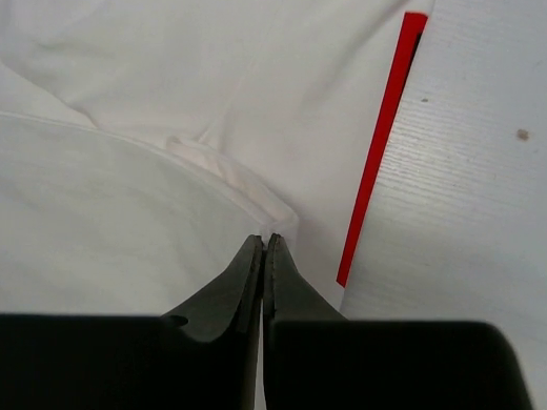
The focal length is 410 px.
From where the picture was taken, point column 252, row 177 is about 0.245m away.
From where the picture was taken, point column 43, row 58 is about 0.269m away.
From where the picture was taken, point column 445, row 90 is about 0.225m away.
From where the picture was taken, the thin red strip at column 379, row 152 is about 0.233m away.
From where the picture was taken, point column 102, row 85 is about 0.262m away.
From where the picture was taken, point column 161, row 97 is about 0.255m away.
